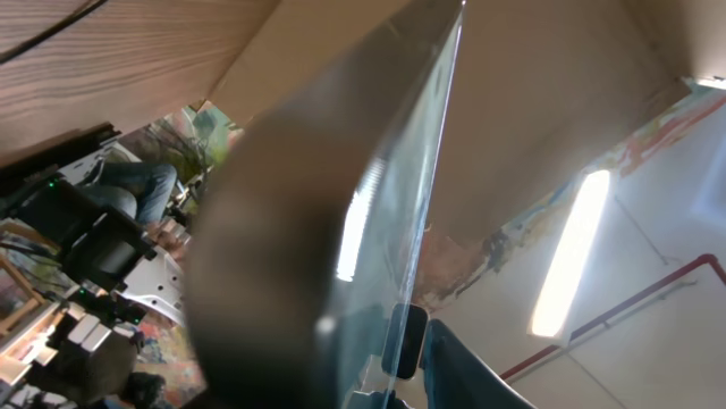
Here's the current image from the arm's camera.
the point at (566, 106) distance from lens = 3 ft.
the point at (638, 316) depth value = 7 ft.
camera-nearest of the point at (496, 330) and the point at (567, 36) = The point at (567, 36).
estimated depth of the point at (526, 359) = 8 ft.
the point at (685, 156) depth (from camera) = 8 ft.
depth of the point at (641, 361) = 7 ft.
